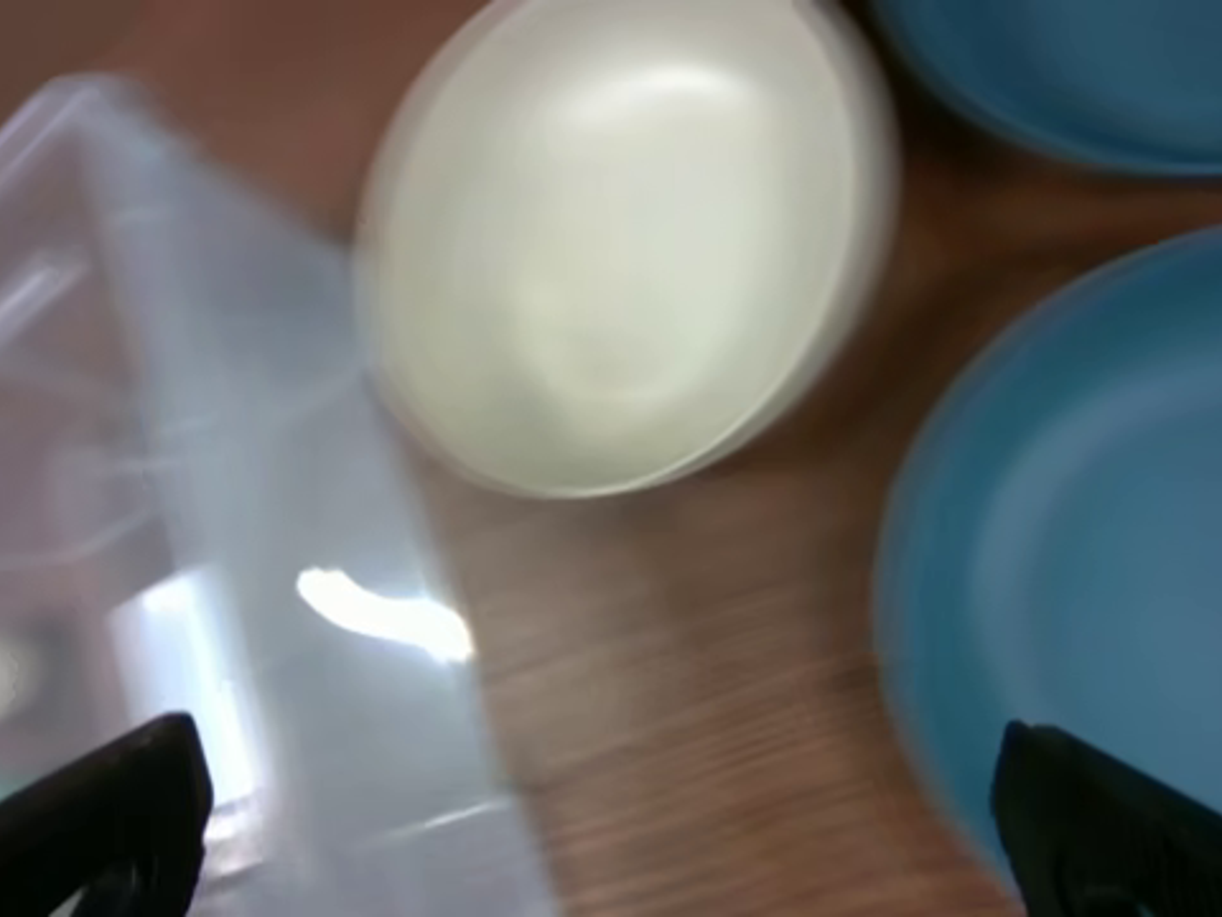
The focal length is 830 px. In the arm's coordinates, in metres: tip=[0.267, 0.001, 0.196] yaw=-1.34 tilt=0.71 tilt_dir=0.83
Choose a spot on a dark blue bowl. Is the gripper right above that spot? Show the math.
Dark blue bowl: at (1174, 87)
Where the gripper would land: (890, 636)
Error right in the picture: about 0.094 m
Error up in the picture: about 0.174 m
Picture right, in the arm's axes = (cos(yaw), sin(yaw)) = (cos(-1.34), sin(-1.34)) = (0.229, -0.973)
Picture up, in the arm's axes = (-sin(yaw), cos(yaw)) = (0.973, 0.229)
Move = error right * picture right + error up * picture up = 0.094 * (0.229, -0.973) + 0.174 * (0.973, 0.229) = (0.191, -0.052) m
Goal = tip + move = (0.267, 0.001) + (0.191, -0.052) = (0.458, -0.051) m
Length of the move = sqrt(0.191^2 + (-0.052)^2) = 0.198 m
Lined up (within 0.02 m)? 0.198 >= 0.02, so no
